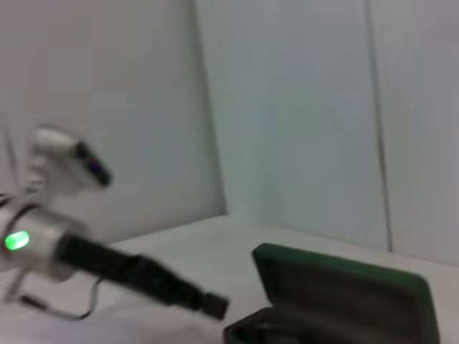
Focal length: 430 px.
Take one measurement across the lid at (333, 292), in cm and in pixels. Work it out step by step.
Real size: about 14.7 cm
Edge pixels: (261, 277), (434, 315)
Apparent size = sqrt((434 - 261)^2 + (315 - 277)^2) = 177 px
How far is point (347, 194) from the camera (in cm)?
57.1
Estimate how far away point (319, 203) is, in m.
0.617
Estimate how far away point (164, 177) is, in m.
0.792
